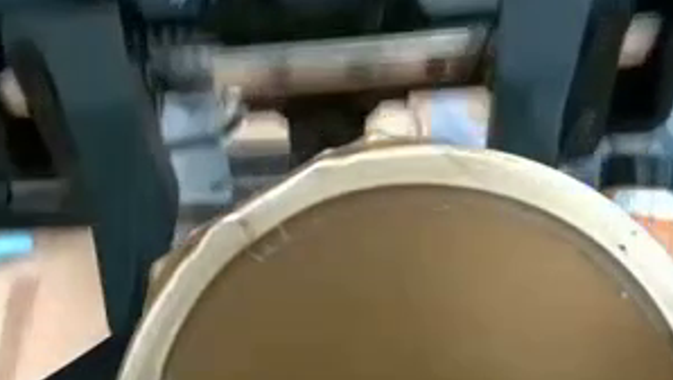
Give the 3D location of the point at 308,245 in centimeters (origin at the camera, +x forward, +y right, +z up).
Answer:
(6.8, -0.3, -0.5)

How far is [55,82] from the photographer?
0.160m

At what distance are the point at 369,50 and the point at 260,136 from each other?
1.290ft

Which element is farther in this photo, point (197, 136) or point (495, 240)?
point (197, 136)

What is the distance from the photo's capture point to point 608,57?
0.168m

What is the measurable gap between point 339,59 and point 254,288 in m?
0.125

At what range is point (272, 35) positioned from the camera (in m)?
0.186

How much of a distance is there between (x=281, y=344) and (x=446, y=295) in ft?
0.052

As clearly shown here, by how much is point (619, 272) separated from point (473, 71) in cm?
12.6

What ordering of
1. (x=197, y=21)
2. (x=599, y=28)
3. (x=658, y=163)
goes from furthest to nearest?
(x=658, y=163) > (x=197, y=21) > (x=599, y=28)

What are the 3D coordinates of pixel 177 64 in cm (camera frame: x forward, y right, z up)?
(18.8, -4.1, 3.2)

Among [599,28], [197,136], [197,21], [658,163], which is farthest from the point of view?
[197,136]

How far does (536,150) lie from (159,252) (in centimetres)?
7.9

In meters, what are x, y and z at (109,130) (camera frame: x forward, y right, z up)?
(0.158, -0.049, 0.013)

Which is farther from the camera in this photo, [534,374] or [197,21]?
[197,21]

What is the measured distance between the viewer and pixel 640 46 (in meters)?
0.187

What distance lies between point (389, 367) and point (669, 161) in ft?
1.521

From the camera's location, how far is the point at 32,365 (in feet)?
1.334

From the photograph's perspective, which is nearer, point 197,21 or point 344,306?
point 344,306

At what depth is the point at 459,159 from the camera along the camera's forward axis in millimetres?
69

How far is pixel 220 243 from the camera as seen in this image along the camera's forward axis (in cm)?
6.7

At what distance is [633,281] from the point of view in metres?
0.068

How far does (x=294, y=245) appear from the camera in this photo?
0.068m
